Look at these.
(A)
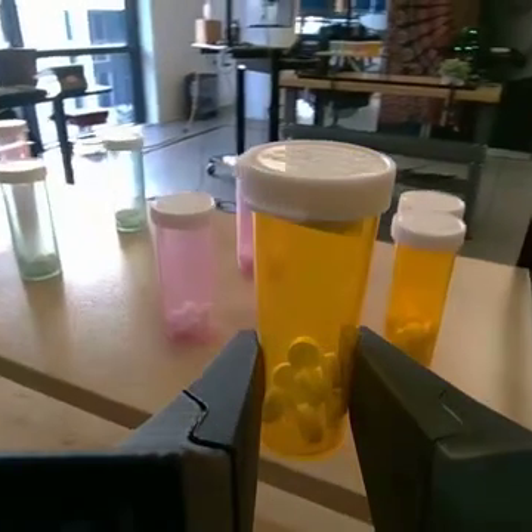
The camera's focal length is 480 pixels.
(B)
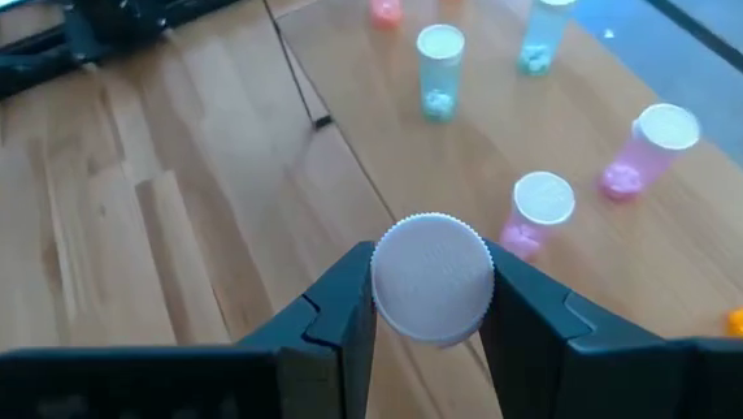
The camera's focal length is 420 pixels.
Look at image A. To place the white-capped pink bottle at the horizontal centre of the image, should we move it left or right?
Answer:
right
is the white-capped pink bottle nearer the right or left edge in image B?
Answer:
right
